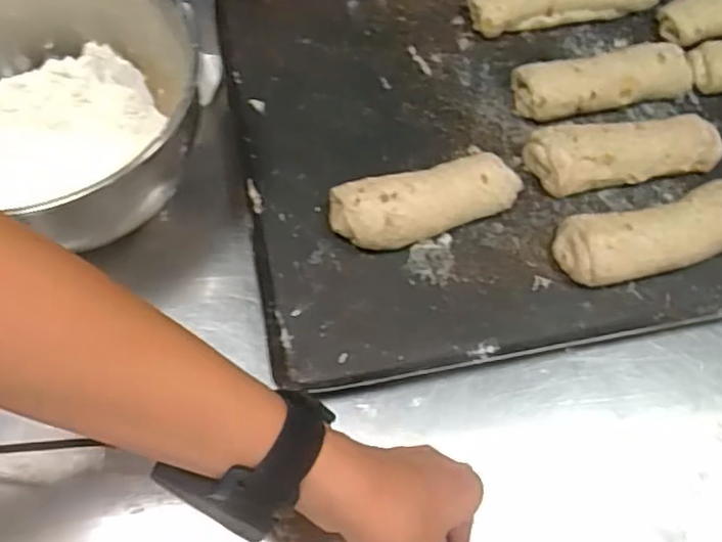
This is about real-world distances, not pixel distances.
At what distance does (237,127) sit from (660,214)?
0.340 m

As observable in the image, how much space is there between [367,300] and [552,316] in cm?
13.6

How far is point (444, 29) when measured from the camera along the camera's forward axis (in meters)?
0.614

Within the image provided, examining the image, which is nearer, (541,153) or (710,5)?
(541,153)

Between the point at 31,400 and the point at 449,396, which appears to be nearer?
the point at 31,400

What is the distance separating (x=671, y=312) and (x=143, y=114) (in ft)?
1.426

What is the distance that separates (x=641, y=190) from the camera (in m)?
0.553

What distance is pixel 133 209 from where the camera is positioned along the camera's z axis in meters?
0.445

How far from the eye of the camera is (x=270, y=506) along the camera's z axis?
0.991 feet

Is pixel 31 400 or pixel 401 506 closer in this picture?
pixel 31 400

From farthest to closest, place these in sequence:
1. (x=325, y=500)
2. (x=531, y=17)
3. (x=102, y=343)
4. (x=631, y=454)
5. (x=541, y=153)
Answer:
(x=531, y=17) > (x=541, y=153) > (x=631, y=454) > (x=325, y=500) > (x=102, y=343)

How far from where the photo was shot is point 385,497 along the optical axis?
31.4 cm

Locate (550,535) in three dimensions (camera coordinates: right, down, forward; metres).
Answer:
(0.124, 0.173, 0.439)

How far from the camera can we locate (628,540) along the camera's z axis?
44.2 centimetres

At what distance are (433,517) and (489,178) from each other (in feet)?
0.887

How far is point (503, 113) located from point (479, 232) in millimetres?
124

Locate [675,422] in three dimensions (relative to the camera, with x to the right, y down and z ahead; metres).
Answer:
(0.221, 0.107, 0.472)

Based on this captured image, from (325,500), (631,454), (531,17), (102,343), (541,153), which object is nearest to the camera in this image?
(102,343)

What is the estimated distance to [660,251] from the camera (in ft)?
1.618

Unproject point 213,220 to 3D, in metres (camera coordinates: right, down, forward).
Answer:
(-0.113, -0.039, 0.513)

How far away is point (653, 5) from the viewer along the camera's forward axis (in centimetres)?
64.1

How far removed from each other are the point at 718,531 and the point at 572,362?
142mm

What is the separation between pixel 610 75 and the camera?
0.567m
